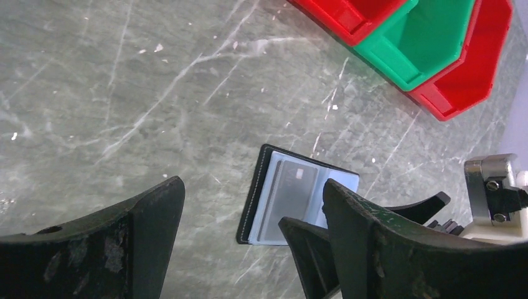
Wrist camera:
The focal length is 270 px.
Which object is more distant from the gripper's fingertips, the green bin near (411, 48) or the red bin near (459, 87)?
the red bin
Starting from the red bin near (459, 87), which way in the image do you go to reach the card holder near (290, 177): up or down?
down
Does the red bin near (459, 87) appear to the left or to the right of the card holder near (290, 177) in the frame?
right
